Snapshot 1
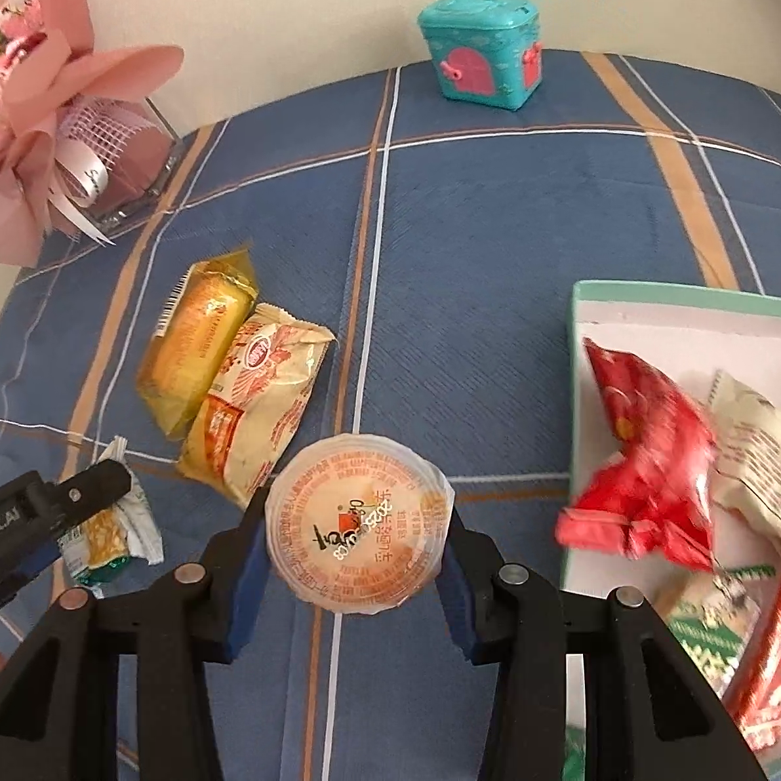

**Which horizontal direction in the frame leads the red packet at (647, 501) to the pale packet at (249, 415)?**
left

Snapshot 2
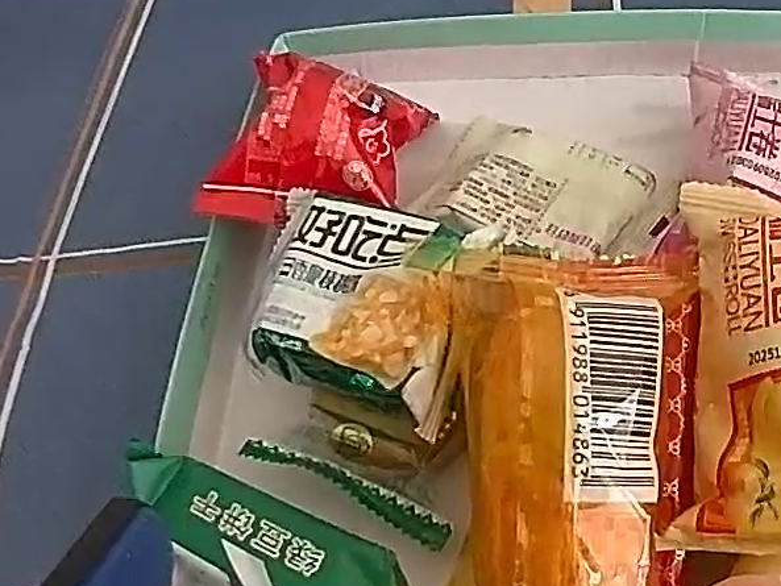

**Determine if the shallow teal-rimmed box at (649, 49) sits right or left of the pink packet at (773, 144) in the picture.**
left

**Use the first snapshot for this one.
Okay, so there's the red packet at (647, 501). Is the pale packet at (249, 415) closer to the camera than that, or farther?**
farther

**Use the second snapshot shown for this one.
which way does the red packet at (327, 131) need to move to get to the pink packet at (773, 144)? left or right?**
right

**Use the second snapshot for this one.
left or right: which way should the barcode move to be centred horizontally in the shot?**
left

